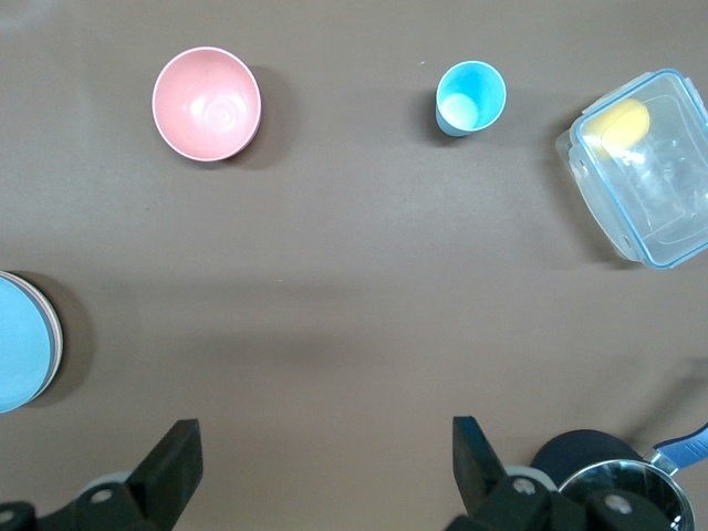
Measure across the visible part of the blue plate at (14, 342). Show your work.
Real span ~ 16.0 cm
Edge pixels: (31, 284), (31, 401)
Apparent span = 401 - 284 = 117 px
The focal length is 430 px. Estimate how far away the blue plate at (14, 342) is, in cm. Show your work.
Distance = focal length * real span / apparent span = 430 * 16.0 / 117 = 58.8 cm
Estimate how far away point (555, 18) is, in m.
0.540
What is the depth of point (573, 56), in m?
0.543
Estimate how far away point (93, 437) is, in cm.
62.7
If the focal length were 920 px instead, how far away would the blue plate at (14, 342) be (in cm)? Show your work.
Distance = focal length * real span / apparent span = 920 * 16.0 / 117 = 125.8 cm
